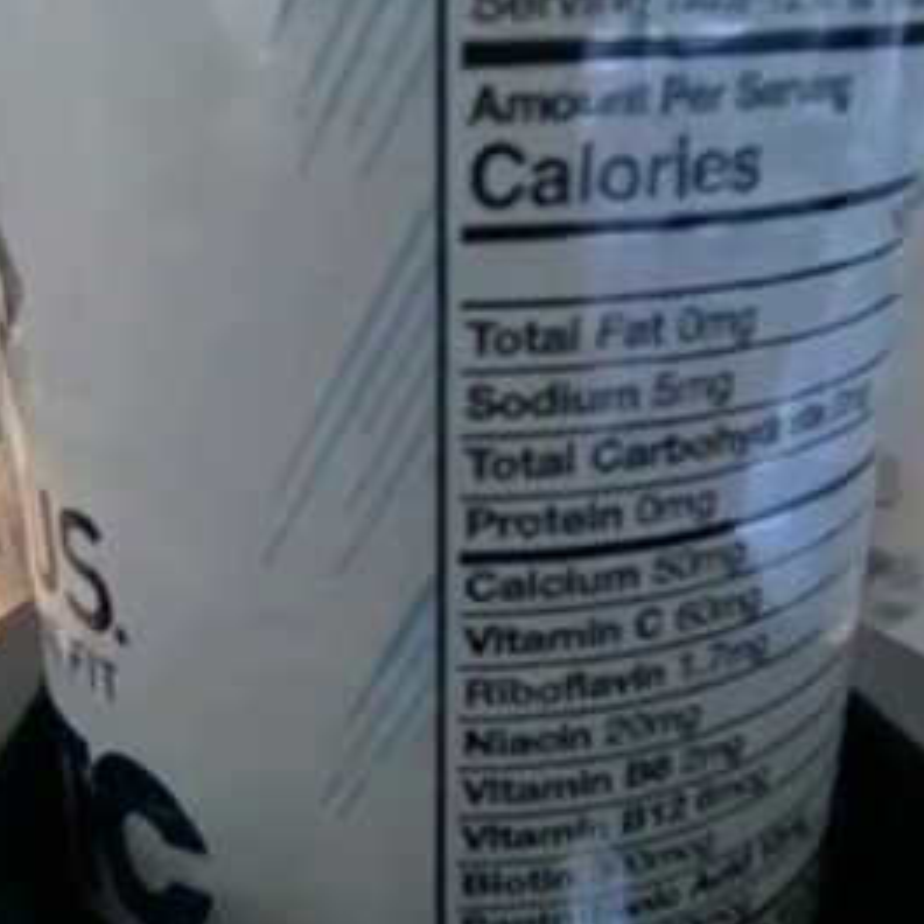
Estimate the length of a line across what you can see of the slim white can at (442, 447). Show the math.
Real span ≈ 5.2 cm
Endpoints: (19, 447), (873, 447)
Apparent span = 873 − 19 = 854 px
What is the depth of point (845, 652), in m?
0.07
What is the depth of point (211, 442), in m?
0.06
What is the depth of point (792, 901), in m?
0.08
